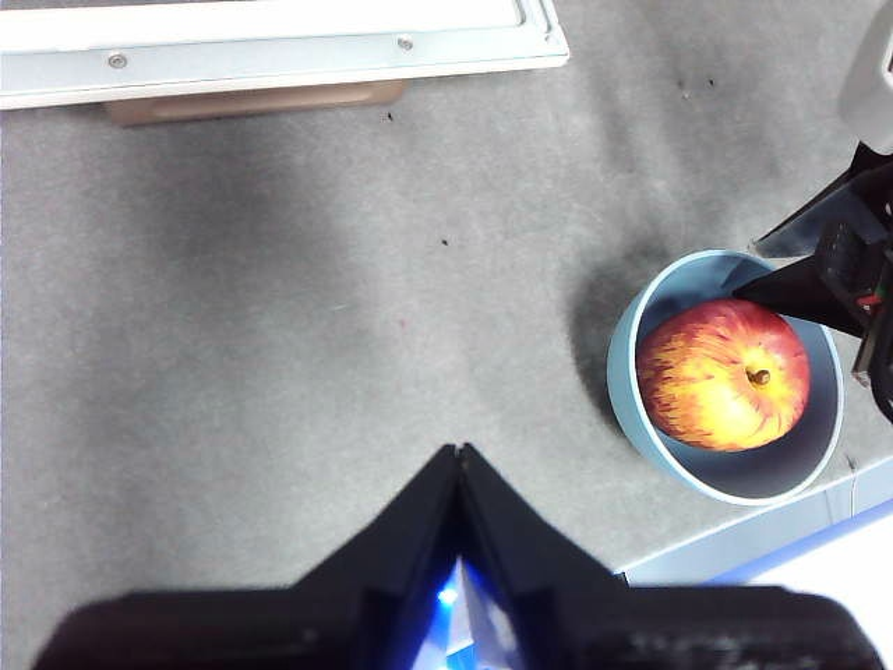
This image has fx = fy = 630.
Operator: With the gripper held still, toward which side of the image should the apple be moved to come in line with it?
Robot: left
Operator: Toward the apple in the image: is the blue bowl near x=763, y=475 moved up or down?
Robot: up
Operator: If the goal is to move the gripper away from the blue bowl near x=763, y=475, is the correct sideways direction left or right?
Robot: left
